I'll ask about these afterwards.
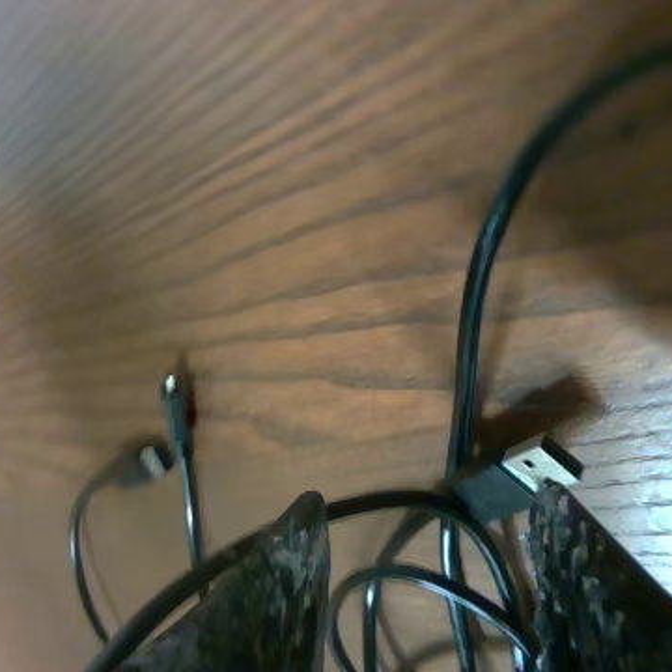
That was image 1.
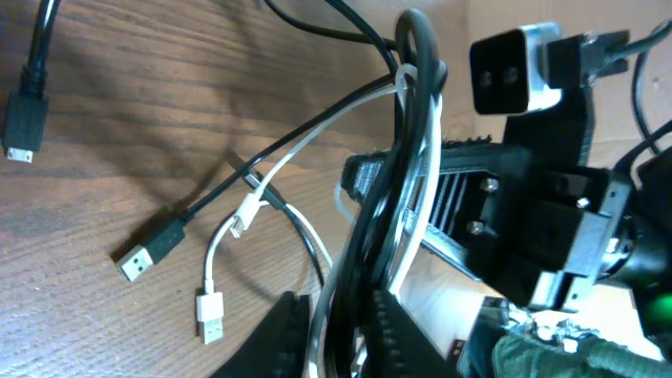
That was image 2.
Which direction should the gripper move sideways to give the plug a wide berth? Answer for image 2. right
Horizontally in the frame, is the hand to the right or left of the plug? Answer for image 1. left
